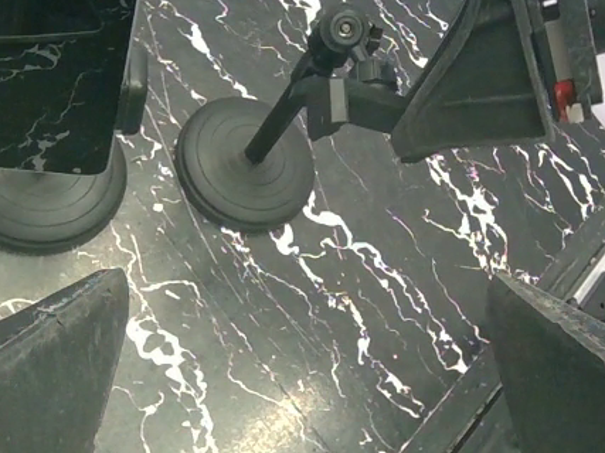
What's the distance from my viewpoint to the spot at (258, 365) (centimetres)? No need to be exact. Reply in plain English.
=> The depth is 44 cm.
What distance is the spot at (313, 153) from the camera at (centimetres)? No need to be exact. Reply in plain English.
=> The camera is 52 cm from the spot at (313, 153).
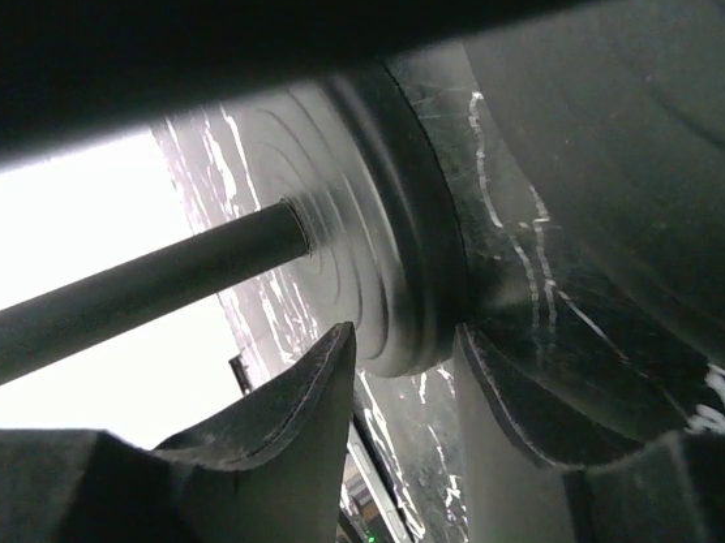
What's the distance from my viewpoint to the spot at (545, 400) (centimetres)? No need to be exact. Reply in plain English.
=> The depth is 9 cm.
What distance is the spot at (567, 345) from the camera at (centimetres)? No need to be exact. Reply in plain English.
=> The camera is 11 cm from the spot at (567, 345).
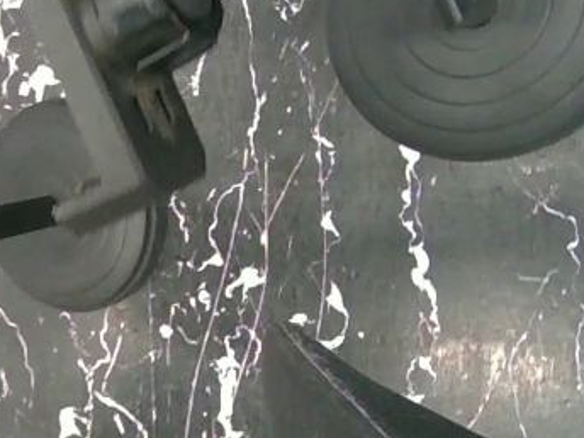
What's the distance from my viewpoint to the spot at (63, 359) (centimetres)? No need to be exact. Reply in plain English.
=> The depth is 40 cm.
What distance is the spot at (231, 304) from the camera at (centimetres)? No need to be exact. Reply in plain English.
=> The camera is 36 cm from the spot at (231, 304).
